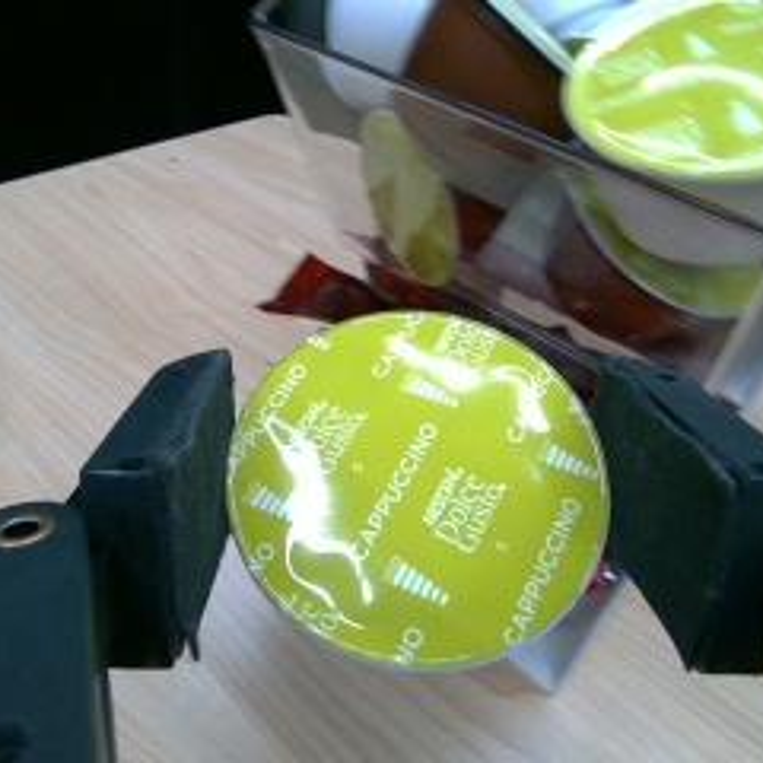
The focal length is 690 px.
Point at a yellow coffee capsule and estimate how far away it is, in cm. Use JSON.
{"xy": [418, 484], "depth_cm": 9.6}
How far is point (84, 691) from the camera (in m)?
0.050
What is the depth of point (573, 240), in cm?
14.3
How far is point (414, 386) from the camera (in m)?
0.105
